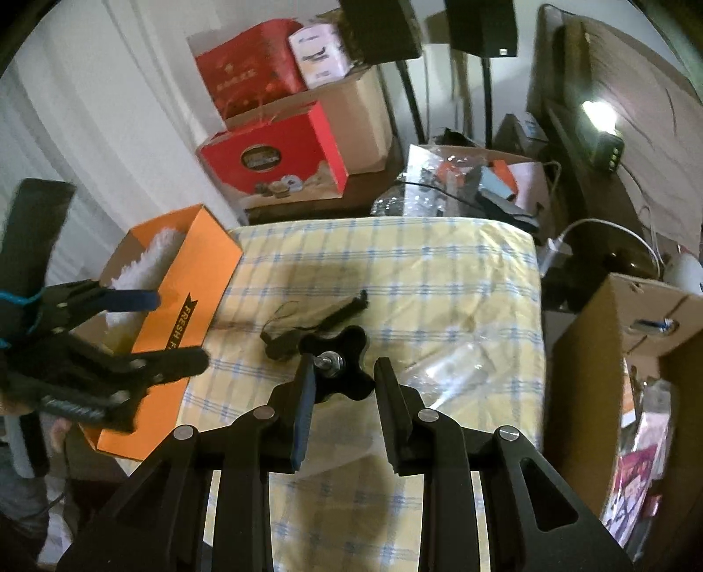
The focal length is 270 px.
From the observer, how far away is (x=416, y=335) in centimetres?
22.9

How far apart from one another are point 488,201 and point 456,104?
1.809 ft

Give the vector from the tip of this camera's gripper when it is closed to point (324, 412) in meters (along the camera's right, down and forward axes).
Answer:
(-0.019, 0.067, 0.083)

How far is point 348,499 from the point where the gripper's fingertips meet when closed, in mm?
132

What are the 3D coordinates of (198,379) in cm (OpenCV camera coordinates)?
(-16.7, 10.1, 26.2)

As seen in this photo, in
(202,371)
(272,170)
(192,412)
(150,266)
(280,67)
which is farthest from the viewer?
(272,170)

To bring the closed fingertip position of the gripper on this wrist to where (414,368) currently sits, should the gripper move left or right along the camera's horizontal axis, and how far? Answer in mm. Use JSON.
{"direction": "right", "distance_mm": 57}

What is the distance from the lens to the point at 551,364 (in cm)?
23.8

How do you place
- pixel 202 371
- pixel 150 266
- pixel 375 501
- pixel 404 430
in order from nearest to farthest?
1. pixel 404 430
2. pixel 202 371
3. pixel 375 501
4. pixel 150 266

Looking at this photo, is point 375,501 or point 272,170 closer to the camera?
point 375,501

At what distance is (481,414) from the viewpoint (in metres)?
0.176

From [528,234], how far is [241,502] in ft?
1.102

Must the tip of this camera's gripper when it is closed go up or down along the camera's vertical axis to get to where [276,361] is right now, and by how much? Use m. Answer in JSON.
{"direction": "down", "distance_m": 0.033}

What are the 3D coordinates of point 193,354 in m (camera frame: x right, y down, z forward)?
(-0.079, 0.033, 0.121)

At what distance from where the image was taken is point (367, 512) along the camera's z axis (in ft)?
0.510

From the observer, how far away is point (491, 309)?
0.219 metres

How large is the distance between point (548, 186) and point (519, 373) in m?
0.543

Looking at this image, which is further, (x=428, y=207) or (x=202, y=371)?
(x=428, y=207)

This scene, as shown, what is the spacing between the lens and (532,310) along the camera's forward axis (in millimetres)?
209

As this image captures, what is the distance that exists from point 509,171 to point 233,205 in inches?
28.49

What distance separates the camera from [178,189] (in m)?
0.486

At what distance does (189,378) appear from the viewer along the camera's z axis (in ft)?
0.872

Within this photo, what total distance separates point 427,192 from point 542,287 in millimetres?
293

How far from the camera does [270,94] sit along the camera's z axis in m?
0.495

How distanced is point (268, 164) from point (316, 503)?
65.8 centimetres

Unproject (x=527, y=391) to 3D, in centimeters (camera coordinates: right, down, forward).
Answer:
(15.0, 8.2, 17.2)

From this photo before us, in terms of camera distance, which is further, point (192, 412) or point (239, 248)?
point (239, 248)
